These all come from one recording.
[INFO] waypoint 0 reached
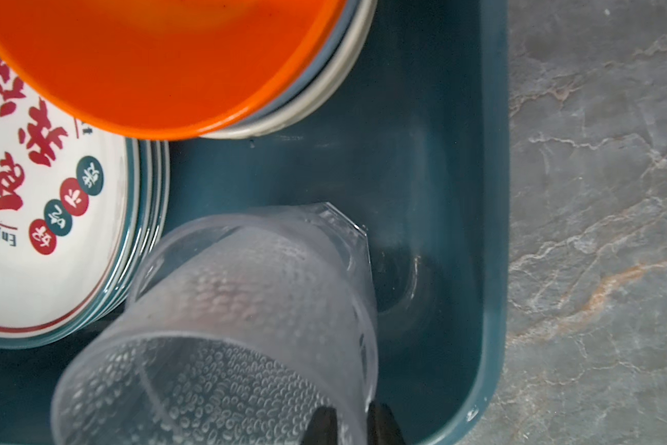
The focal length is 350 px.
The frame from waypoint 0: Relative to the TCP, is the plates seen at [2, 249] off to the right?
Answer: No
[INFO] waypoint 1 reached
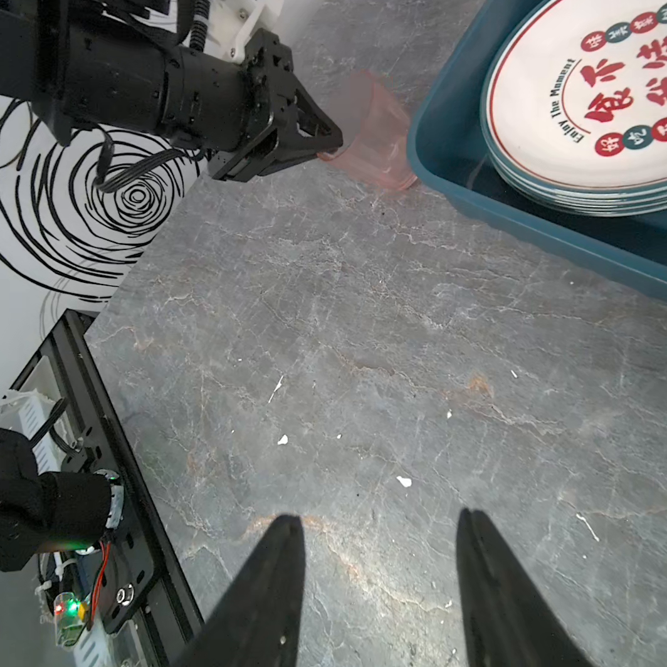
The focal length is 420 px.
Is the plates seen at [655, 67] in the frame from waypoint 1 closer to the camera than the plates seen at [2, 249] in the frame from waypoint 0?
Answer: No
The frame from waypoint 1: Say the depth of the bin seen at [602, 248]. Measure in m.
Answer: 0.220
